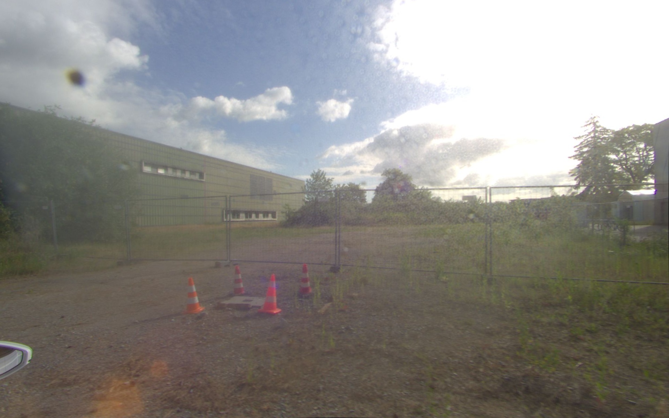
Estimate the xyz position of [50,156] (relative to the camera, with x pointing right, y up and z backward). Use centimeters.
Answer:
(-1402, 277, -1688)

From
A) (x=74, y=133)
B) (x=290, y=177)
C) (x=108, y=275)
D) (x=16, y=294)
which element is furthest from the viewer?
(x=290, y=177)

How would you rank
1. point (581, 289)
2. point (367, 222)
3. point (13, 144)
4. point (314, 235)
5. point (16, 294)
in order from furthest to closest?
point (367, 222) → point (314, 235) → point (13, 144) → point (16, 294) → point (581, 289)

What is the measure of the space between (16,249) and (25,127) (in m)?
7.86

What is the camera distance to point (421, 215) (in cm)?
5851

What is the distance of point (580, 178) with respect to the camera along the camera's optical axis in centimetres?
7437

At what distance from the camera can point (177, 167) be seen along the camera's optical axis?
44185 mm

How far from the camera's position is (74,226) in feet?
55.9

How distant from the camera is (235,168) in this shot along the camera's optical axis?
56.8m

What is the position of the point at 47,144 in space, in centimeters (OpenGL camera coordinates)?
(-1372, 328, -1633)

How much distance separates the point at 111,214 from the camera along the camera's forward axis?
17.1m

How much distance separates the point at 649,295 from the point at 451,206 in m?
58.9

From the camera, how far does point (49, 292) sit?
6.84 metres

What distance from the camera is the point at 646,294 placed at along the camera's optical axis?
6.00 meters

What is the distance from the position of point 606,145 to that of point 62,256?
92875 millimetres

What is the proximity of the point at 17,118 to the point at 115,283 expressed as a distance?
14.2 m

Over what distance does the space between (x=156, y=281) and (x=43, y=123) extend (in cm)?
1390

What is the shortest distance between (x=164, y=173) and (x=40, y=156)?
2495 centimetres

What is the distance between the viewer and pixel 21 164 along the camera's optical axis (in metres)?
15.3

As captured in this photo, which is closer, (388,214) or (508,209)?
(388,214)

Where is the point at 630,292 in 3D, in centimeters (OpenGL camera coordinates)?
(517, -129, -597)

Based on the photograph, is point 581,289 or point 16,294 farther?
point 16,294

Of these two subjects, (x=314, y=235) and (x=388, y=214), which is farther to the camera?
(x=388, y=214)
